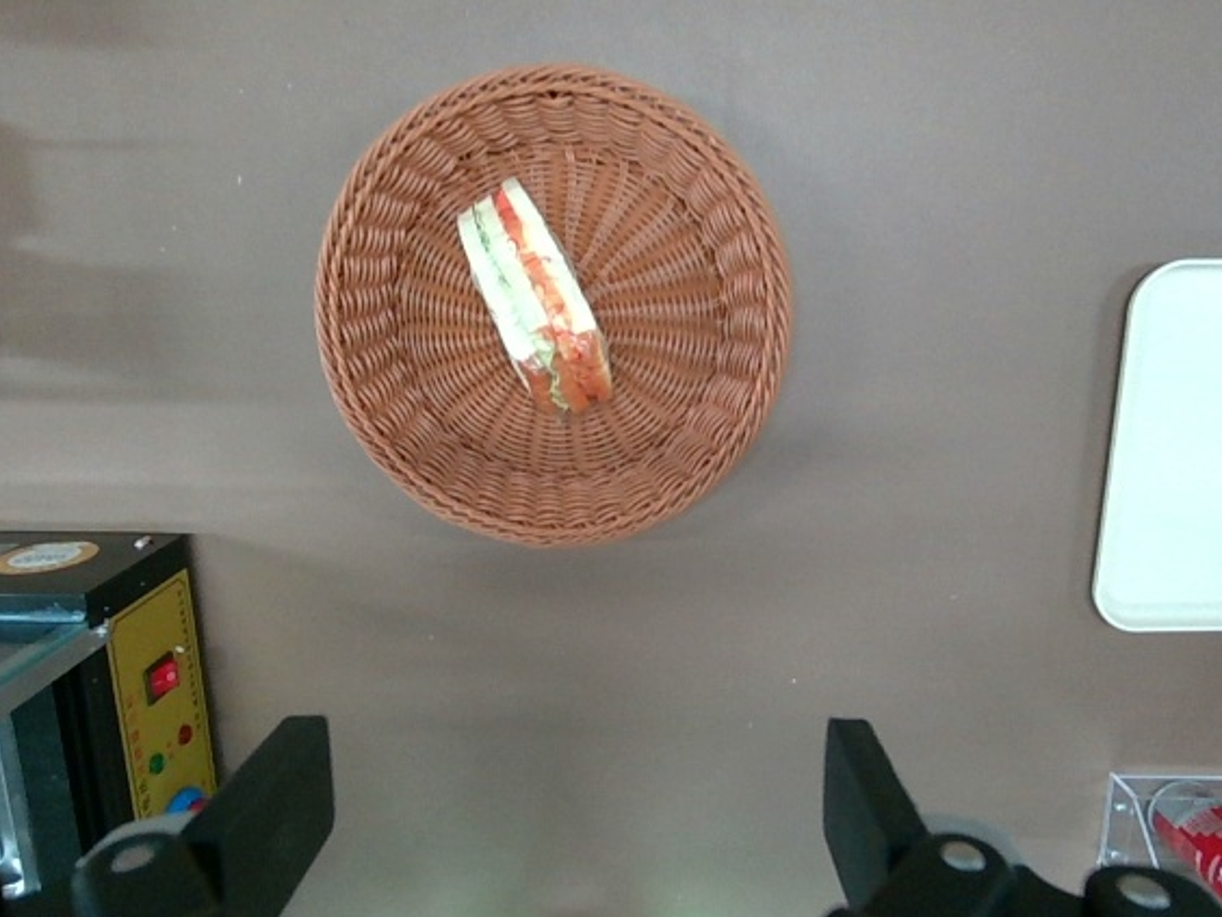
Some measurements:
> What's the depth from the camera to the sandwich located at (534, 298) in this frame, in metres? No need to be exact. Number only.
0.46
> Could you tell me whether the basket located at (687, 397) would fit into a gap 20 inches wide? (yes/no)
yes
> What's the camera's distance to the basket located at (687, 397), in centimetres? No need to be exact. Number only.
57
